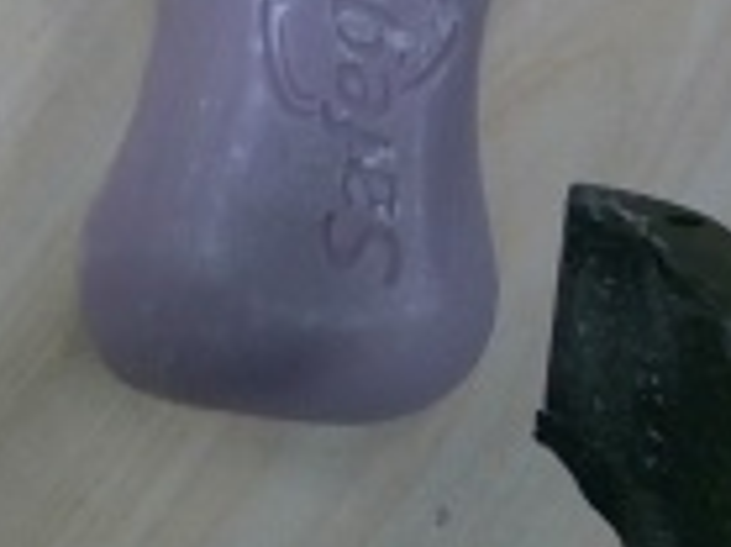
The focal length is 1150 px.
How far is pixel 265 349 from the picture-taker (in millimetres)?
131

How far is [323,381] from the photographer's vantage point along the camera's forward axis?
5.27 inches

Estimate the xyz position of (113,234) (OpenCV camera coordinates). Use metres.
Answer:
(-0.030, -0.005, 0.132)

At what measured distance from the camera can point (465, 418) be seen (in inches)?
6.63

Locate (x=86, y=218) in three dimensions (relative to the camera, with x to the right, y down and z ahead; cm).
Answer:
(-3.4, -0.7, 13.8)

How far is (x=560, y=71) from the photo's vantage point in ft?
0.552

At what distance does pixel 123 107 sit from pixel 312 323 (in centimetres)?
4.5

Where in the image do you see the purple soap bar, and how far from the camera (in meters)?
(323, 28), 0.127 meters

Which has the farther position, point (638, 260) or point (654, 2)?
point (654, 2)

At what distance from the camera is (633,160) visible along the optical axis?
0.172 metres

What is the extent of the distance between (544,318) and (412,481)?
0.030m

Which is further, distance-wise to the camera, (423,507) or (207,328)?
(423,507)

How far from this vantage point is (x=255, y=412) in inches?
5.43

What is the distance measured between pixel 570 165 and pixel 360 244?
51mm

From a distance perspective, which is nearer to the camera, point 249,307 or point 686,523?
point 686,523

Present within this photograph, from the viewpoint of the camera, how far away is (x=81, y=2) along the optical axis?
15.0cm

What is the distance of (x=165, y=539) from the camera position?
159 mm

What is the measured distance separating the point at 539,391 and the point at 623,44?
5.1cm
